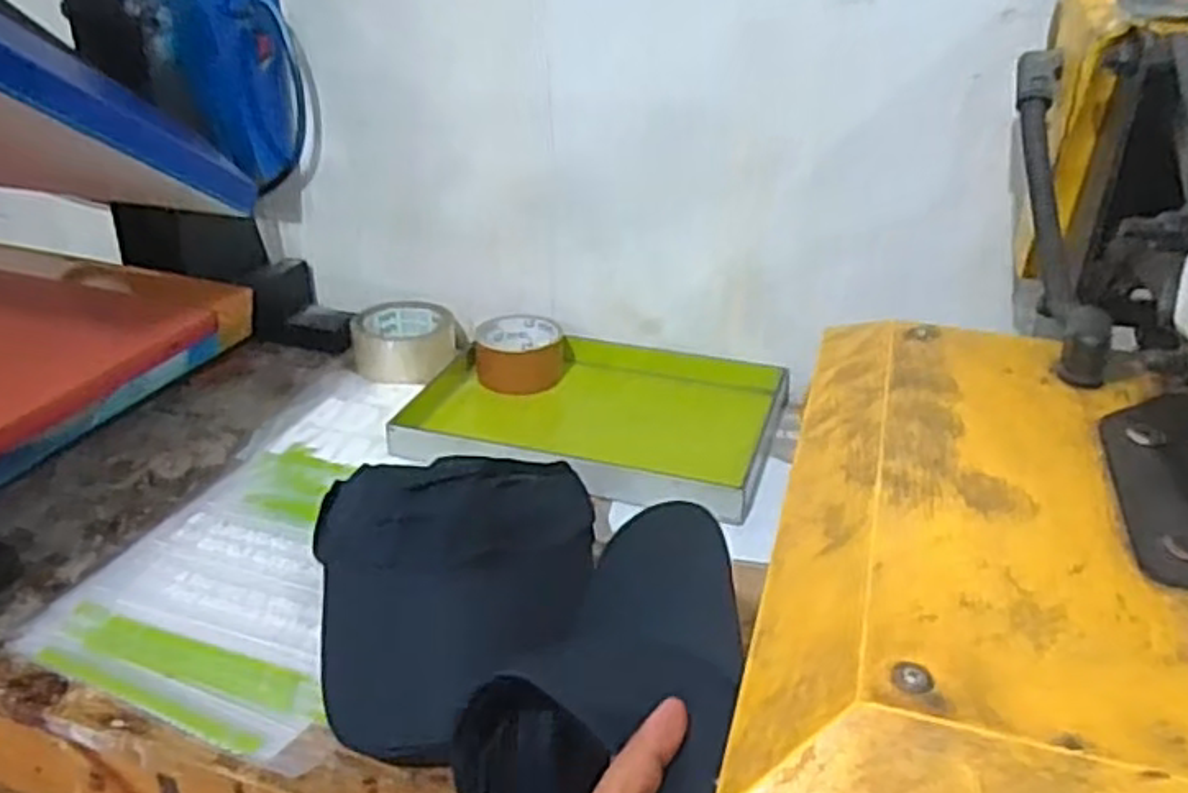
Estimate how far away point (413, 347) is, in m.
0.93
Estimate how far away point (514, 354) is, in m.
0.90
